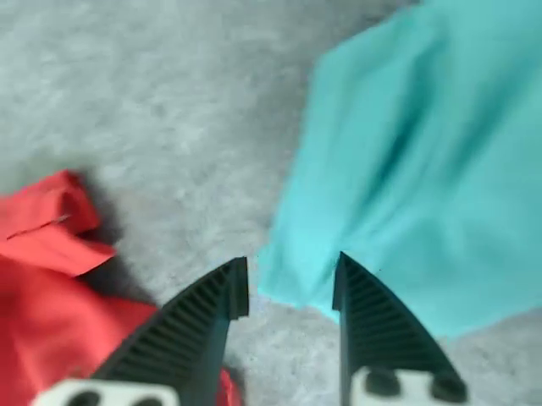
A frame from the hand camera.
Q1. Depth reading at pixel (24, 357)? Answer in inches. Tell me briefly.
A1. I'd say 6.9 inches.

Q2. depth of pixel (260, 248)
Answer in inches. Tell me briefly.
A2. About 7.4 inches from the camera.

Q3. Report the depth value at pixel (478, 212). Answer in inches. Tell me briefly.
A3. About 5.3 inches from the camera.

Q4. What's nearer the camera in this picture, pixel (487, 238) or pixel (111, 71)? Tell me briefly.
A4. Pixel (487, 238), by the look of it.

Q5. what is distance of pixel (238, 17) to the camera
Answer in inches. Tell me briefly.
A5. Roughly 6.8 inches.

